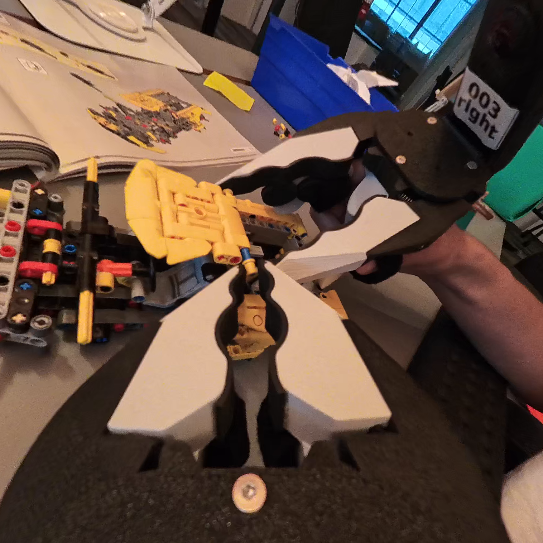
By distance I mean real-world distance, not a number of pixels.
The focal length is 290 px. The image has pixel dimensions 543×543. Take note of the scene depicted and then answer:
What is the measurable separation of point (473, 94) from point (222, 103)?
36.2 cm

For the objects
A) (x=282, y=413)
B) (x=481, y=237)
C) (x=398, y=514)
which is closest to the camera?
(x=398, y=514)

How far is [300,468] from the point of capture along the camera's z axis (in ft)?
0.175

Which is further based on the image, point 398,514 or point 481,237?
point 481,237

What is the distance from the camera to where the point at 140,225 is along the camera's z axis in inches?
5.12

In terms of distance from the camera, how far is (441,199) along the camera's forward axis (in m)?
0.175

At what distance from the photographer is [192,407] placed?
0.212ft

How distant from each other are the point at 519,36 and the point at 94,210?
20.9 cm

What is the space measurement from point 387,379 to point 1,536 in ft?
0.272

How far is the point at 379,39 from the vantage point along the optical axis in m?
5.305

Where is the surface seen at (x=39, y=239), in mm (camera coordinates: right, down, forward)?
(-124, -16, 148)

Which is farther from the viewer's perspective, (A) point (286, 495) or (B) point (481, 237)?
(B) point (481, 237)

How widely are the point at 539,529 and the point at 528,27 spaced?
11.64 inches

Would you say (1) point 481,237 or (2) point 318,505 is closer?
(2) point 318,505

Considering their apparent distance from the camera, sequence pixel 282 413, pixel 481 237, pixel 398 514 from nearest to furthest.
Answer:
1. pixel 398 514
2. pixel 282 413
3. pixel 481 237

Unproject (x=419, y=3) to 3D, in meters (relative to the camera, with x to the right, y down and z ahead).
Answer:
(2.434, -4.443, 5.346)

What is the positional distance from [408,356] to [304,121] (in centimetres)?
42.2

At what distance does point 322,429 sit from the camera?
0.064 metres

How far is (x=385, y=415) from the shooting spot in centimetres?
6.6

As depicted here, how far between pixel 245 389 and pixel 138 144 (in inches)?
9.16

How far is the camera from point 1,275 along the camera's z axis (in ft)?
0.389

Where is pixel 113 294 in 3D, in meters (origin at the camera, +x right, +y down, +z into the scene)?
(-0.083, 0.013, 0.144)

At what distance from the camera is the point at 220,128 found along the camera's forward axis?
0.388 m
